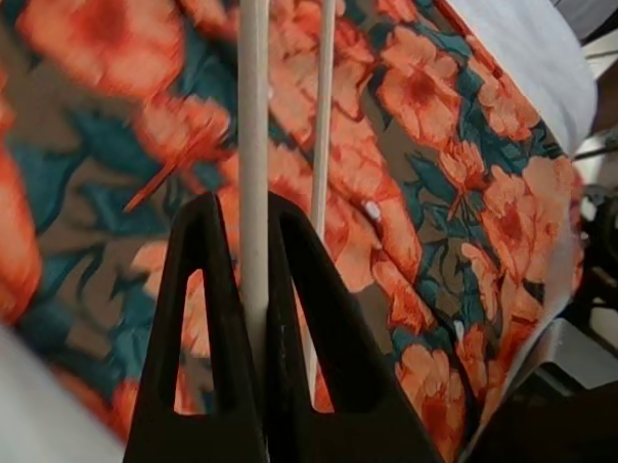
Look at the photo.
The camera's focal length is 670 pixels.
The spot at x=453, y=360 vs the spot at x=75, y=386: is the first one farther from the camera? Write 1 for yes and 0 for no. 1
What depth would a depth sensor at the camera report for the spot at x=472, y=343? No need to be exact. 504 millimeters
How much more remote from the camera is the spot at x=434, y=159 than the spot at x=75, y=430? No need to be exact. 281 millimeters
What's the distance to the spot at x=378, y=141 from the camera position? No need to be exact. 504 millimeters
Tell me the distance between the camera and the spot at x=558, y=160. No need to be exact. 670 millimeters
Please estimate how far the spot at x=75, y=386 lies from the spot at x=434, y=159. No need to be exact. 363 millimeters
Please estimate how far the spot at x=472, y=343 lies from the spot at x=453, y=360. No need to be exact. 28 millimeters
